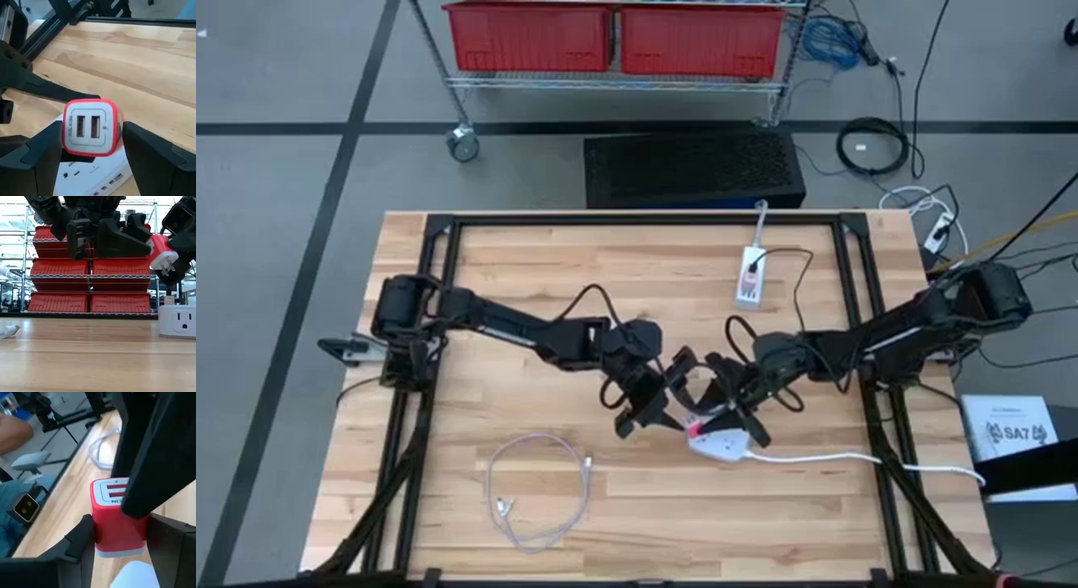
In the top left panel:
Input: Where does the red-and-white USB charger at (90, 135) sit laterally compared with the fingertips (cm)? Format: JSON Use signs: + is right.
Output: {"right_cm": -0.4}
